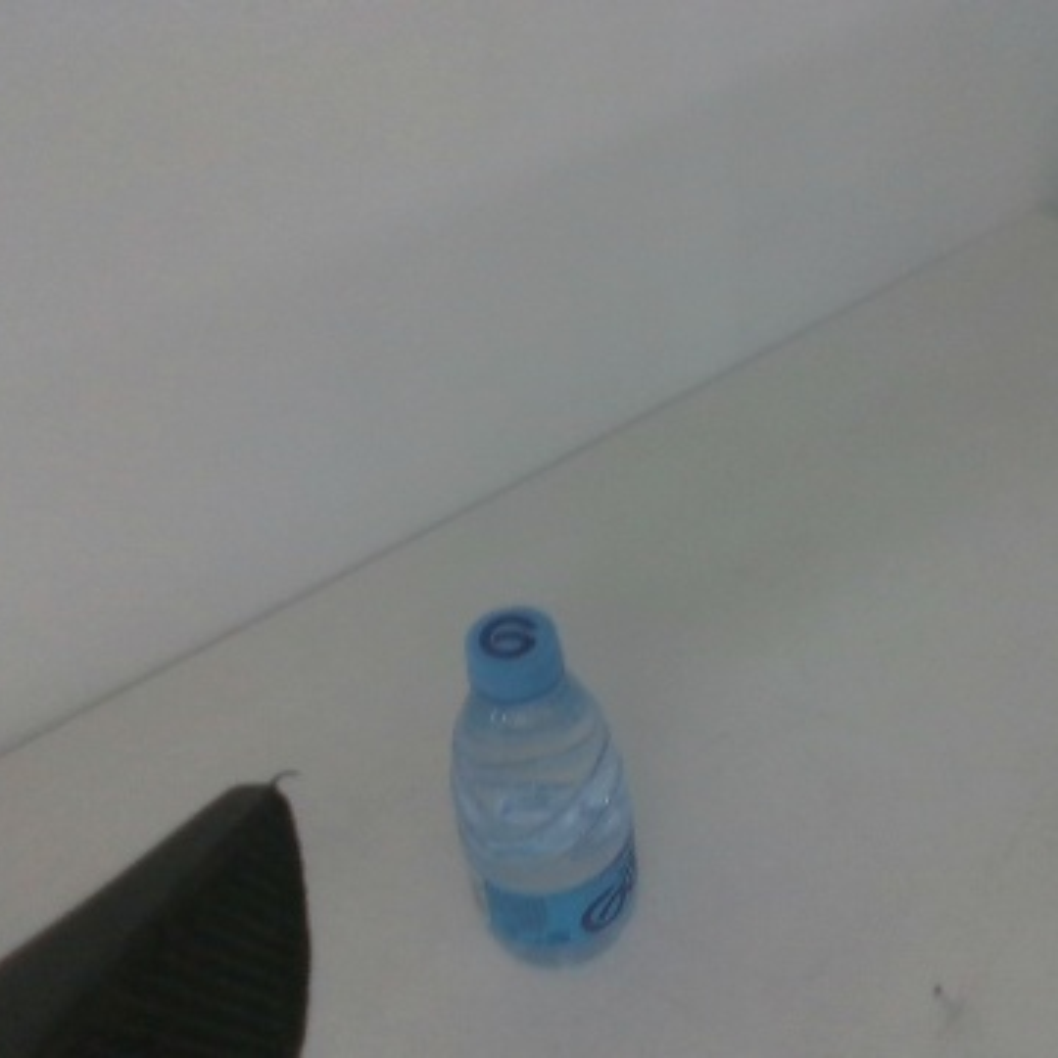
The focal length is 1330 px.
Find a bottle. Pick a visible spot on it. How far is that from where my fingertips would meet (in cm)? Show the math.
Where the fingertips would meet: pixel (720, 855), depth ≈ 11.9 cm
Bottle: pixel (536, 774), depth ≈ 45.7 cm
Forward = object depth - fingertip depth = 45.7 - 11.9 = 33.8 cm
Right of the fingertips ≈ -5.3 cm
Down from the fingertips ≈ 5.3 cm
Straight-line distance = √(forward² + right² + down²) = √(33.8² + (-5.3)² + 5.3²) = 34.6 cm
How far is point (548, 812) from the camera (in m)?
0.465
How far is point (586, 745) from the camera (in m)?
0.467
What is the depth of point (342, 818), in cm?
59.5
